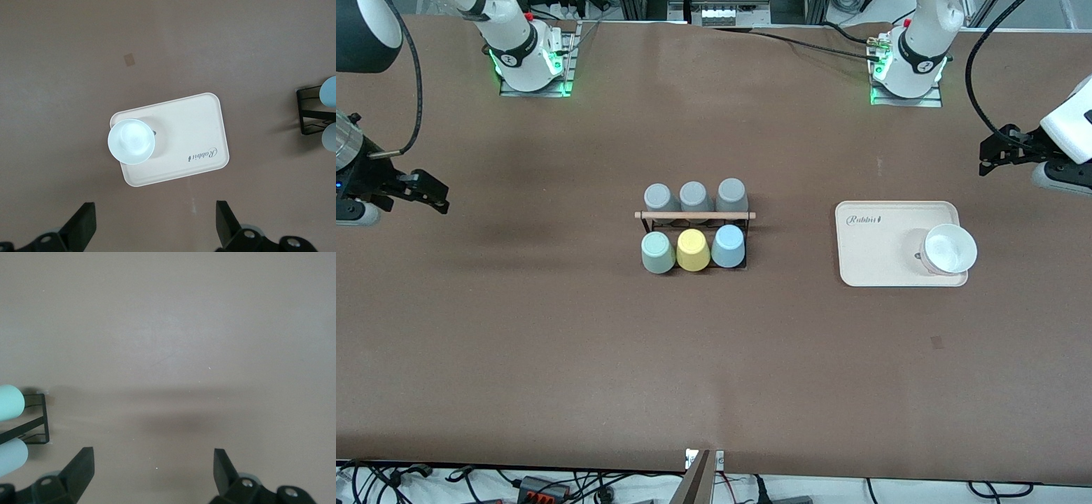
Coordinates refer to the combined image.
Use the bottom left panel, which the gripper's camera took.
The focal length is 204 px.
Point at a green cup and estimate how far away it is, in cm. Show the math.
Location: (9, 401)
Edges: (12, 386), (12, 418)
Apparent size = 418 − 386 = 32 px
Physical size ≈ 6.9 cm
Distance = focal length × physical size / apparent size = 204 × 6.9 / 32 = 44.0 cm
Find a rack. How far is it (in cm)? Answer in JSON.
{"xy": [38, 420], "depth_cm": 49.2}
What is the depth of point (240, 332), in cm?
50.0
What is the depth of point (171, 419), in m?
0.525
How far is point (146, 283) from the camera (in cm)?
49.0
